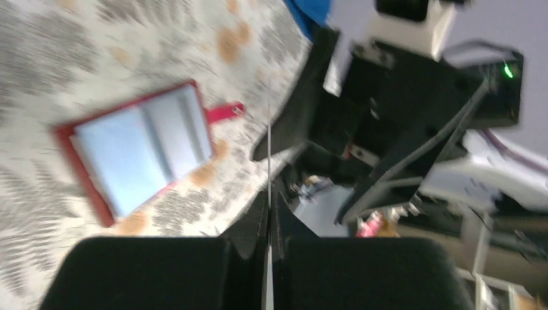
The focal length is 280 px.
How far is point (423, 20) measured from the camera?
7.63 inches

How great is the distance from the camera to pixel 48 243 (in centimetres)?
22.8

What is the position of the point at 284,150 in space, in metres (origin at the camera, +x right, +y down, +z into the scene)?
(0.008, -0.006, 0.235)

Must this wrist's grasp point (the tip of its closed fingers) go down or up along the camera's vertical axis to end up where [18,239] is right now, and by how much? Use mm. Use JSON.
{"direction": "down", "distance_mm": 44}

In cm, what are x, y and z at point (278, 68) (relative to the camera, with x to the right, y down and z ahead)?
(0.6, -15.8, 48.7)

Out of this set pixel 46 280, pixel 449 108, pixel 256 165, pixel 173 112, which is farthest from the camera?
pixel 256 165

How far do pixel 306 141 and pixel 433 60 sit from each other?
4.70 inches

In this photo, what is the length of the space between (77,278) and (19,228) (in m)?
0.255

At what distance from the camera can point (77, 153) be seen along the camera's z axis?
23.2cm

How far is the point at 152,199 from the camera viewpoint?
1.004ft

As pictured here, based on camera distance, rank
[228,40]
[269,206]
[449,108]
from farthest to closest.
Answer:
[228,40], [449,108], [269,206]

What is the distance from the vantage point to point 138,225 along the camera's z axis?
0.296 meters

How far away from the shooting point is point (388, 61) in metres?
0.207

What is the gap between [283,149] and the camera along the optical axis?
0.762 ft

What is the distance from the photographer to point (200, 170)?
361mm

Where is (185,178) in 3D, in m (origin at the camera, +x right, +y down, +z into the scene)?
(-0.111, 0.025, 0.342)

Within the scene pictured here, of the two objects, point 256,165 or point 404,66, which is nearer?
point 404,66

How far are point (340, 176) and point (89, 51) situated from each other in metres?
0.436

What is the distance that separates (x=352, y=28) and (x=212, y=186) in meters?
0.560

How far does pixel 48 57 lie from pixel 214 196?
0.237 meters

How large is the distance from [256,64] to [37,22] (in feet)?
0.905

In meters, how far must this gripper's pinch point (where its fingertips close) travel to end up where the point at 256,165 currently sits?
0.316

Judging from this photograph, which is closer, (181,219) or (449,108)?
(449,108)

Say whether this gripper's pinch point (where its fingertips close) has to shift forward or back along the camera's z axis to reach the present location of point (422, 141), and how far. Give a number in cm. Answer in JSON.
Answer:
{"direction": "forward", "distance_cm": 2.3}

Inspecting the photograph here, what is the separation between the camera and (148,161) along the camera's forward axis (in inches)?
11.26

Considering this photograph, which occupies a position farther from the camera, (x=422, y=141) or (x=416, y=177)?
(x=416, y=177)

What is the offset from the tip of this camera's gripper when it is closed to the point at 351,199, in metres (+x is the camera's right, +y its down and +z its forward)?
(0.048, 0.006, 0.019)
